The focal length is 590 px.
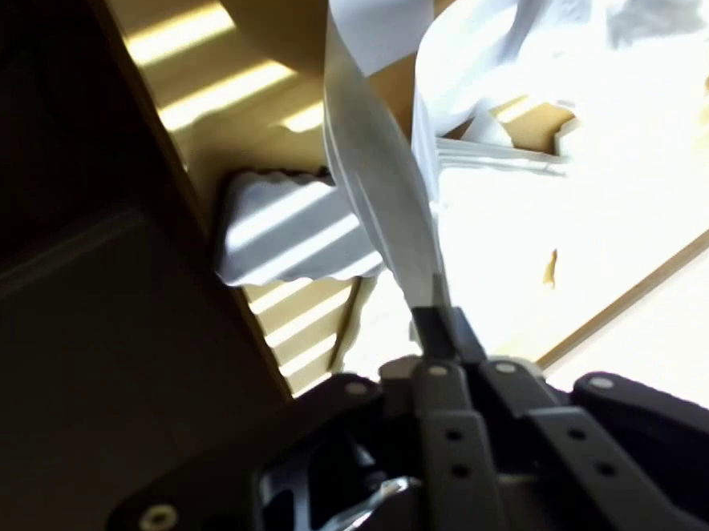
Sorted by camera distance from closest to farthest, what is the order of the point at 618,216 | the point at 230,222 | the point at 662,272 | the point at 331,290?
the point at 230,222, the point at 331,290, the point at 618,216, the point at 662,272

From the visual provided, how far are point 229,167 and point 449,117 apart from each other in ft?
0.46

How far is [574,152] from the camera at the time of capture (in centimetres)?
43.2

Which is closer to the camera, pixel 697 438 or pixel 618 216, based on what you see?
pixel 697 438

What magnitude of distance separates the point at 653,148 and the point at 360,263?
303mm

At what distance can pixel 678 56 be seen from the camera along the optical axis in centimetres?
43.9

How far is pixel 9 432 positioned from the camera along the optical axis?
817 mm

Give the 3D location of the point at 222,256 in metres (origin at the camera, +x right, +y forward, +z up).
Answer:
(-0.064, 0.284, 0.004)

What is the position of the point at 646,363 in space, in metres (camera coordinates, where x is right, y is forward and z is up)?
(0.307, 0.630, -0.104)

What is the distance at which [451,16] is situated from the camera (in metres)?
0.32

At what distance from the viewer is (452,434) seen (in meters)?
0.10

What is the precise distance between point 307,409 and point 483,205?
0.28 metres

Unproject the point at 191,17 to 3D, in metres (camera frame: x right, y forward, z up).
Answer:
(-0.067, 0.241, 0.102)

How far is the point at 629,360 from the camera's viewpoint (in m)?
0.63

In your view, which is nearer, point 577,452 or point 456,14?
point 577,452

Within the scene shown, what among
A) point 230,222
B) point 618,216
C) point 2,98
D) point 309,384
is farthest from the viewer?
point 2,98

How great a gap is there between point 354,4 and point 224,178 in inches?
4.05

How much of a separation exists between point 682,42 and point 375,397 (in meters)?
0.42

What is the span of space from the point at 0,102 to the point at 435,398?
3.185 feet

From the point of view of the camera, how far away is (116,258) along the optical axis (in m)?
0.99

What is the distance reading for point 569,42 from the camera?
1.194 ft

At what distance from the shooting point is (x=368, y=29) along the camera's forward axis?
0.29 m
